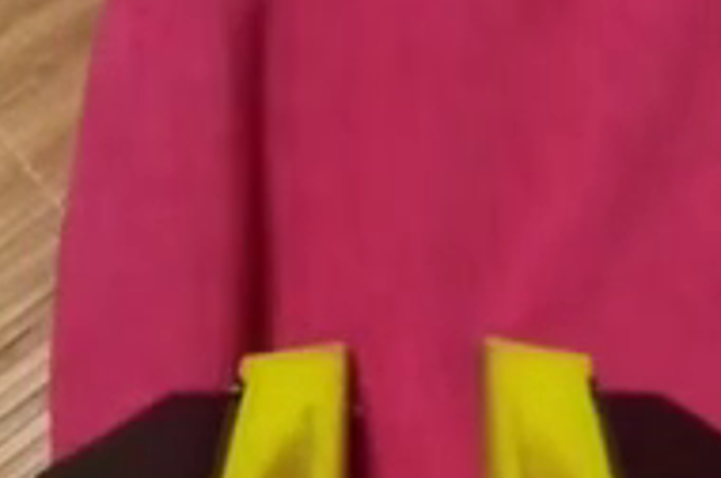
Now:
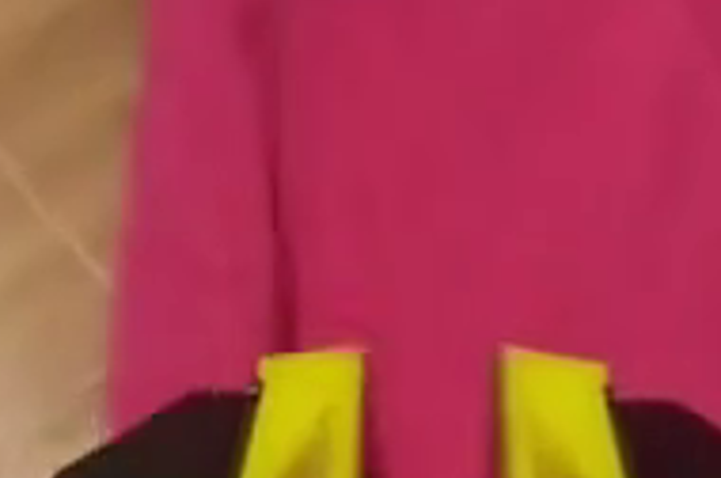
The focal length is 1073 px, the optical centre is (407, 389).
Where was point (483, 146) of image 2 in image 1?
[471, 31]
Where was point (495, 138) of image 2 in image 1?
[484, 23]
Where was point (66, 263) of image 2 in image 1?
[18, 180]
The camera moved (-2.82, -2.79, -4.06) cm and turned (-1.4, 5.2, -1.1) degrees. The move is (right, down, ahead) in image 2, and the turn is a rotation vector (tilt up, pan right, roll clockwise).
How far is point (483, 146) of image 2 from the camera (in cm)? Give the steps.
Match in image 1: (471, 31)
Lens distortion: too large to triangulate
Depth by eye ≈ 30.7 cm
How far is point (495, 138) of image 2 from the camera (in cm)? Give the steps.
Match in image 1: (484, 23)
Lens distortion: too large to triangulate
Depth by eye ≈ 30.8 cm
